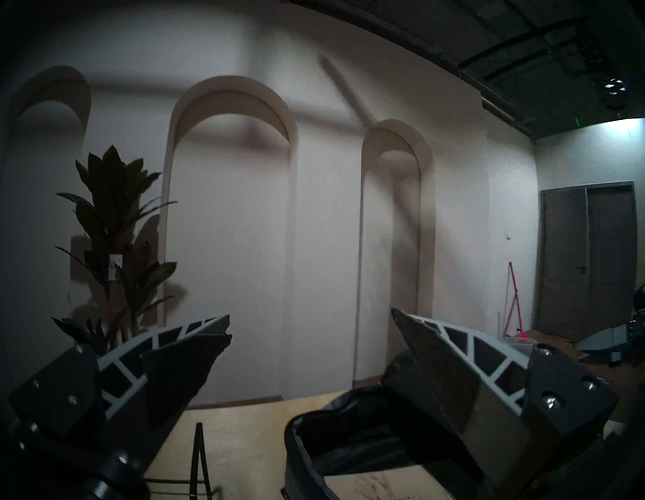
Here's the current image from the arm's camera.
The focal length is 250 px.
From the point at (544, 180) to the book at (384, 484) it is 4.77 meters.
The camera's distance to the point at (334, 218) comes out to 1.71 meters.
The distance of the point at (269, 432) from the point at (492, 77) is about 4.85 meters.
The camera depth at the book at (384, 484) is 0.29 meters.
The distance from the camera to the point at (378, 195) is 2.09 meters.
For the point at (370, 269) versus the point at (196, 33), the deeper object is the point at (370, 269).
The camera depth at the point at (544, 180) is 3.25 meters.
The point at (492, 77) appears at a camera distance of 3.09 meters.
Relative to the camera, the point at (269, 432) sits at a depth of 0.42 meters.
